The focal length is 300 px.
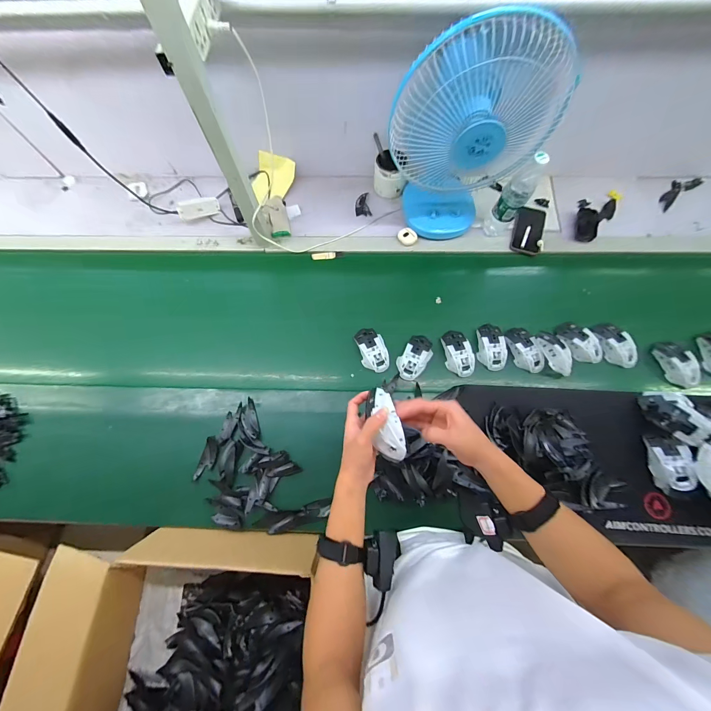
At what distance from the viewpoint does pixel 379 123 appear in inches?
31.57

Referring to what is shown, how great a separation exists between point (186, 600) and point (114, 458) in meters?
0.353

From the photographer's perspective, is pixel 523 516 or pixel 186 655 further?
pixel 186 655

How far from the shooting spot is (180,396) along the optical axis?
2.439 feet

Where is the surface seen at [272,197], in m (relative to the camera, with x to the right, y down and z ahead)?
(-0.255, -0.488, 0.940)

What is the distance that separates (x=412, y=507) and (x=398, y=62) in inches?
36.39

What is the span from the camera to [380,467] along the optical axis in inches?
26.08

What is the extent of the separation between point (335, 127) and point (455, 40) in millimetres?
430

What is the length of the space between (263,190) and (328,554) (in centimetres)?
97.3

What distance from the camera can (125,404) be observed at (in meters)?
0.755

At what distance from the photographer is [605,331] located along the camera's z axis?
0.760m

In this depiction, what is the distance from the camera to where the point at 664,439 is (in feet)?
2.233

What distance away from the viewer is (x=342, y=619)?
37.0 cm

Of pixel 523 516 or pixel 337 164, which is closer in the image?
pixel 523 516

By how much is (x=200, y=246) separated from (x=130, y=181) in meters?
0.376

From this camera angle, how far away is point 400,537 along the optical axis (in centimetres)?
56.6

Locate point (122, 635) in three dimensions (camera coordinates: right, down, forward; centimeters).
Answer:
(-43.0, 51.6, 56.1)

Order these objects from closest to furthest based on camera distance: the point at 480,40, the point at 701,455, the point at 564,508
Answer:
the point at 564,508
the point at 480,40
the point at 701,455

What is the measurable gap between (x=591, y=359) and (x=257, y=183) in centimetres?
104.1

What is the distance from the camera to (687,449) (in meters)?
0.635

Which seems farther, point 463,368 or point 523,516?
point 463,368

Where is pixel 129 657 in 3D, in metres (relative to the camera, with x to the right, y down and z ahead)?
(-0.437, 0.584, 0.588)

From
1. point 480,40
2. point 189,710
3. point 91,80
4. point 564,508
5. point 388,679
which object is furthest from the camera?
point 91,80
